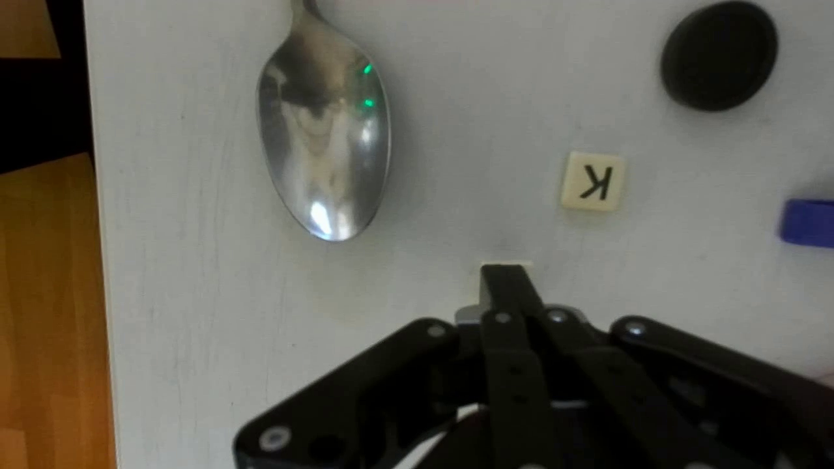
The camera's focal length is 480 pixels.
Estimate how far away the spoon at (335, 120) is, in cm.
14.3
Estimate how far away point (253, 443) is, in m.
0.083
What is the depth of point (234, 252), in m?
0.172
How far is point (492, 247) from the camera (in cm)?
17.0
